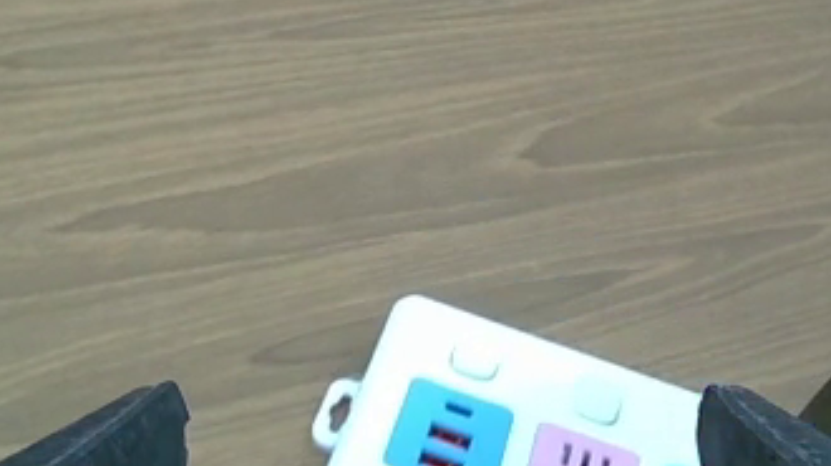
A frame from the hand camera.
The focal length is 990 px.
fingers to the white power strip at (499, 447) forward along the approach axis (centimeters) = 7.0
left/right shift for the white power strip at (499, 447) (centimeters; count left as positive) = -1.2
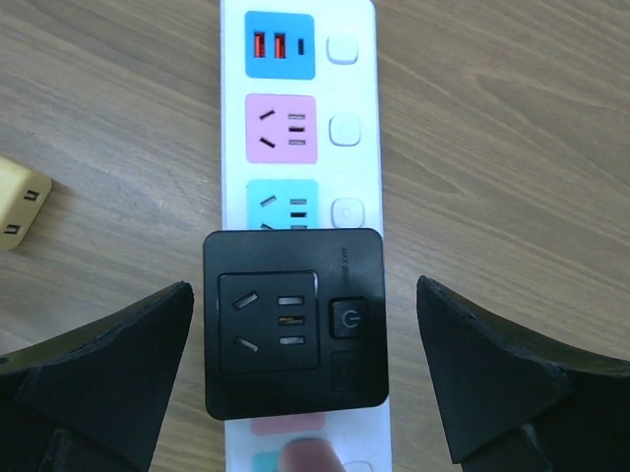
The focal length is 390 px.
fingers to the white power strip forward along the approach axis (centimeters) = 7.8
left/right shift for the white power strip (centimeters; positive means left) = +0.2
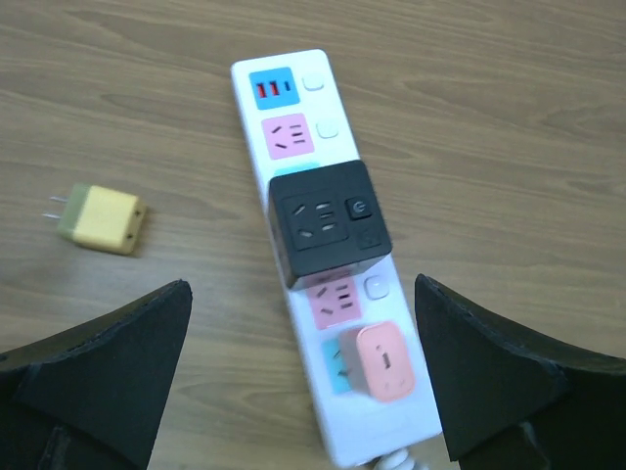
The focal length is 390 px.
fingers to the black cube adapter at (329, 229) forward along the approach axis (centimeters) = 5.9
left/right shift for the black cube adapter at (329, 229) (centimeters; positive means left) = -1.3
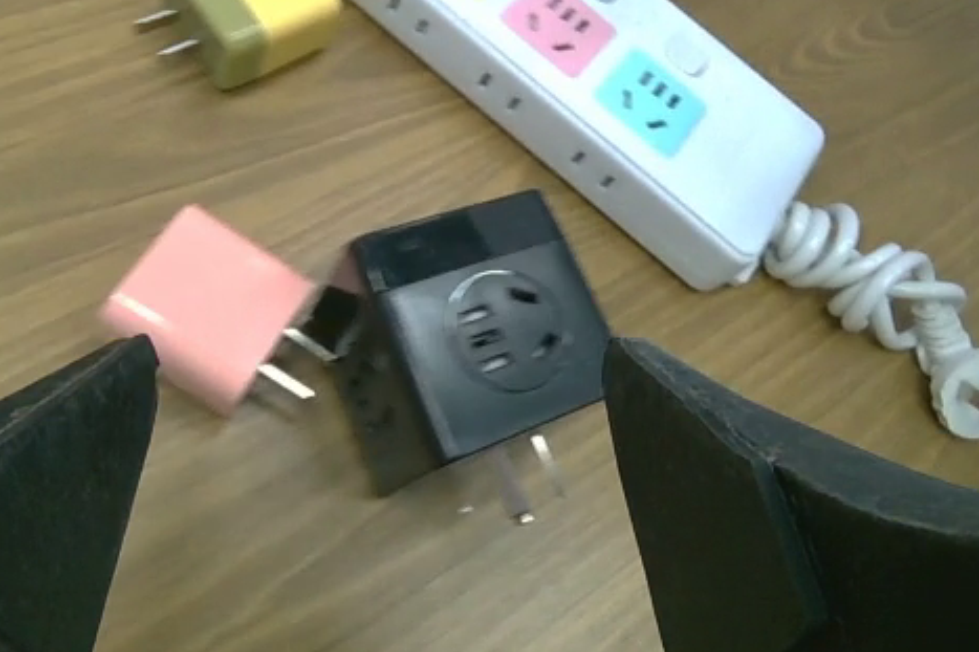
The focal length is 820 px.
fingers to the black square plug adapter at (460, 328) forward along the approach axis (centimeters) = 3.1
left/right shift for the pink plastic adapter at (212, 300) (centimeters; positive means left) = +4.6
